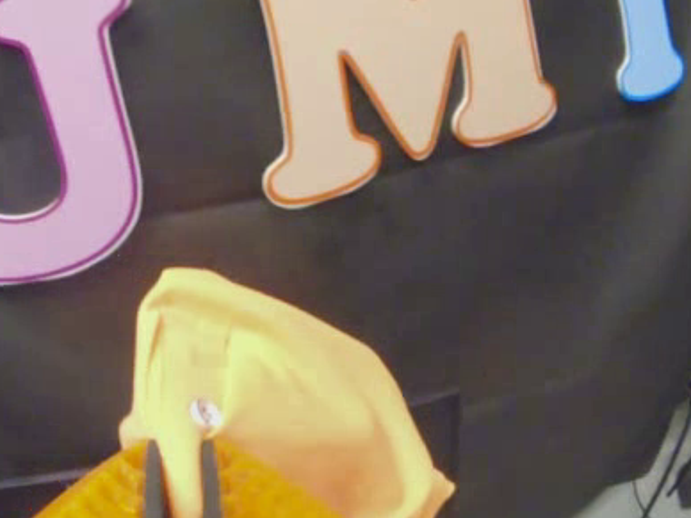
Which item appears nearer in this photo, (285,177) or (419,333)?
(285,177)

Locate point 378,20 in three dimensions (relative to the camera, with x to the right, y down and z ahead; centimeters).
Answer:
(3.8, -23.1, 46.6)

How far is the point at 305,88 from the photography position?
46.9 centimetres

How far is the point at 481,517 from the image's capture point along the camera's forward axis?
0.810 m

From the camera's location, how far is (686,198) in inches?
27.89

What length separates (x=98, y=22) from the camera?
0.397 meters

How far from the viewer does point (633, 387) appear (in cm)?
81.9

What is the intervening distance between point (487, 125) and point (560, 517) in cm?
81.2

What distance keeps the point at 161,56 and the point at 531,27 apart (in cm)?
36.5

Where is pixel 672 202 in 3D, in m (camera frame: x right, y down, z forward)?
(0.450, -0.072, 0.698)

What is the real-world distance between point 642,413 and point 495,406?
1.215ft

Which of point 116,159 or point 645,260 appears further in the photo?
point 645,260

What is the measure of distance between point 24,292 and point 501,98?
50.0 centimetres

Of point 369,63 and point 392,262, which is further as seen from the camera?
point 392,262

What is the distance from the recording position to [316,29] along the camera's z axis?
0.451 metres

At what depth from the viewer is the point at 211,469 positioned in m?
0.121

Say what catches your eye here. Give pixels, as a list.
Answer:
- garment [282, 397]

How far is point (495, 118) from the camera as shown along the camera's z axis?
54.6 centimetres
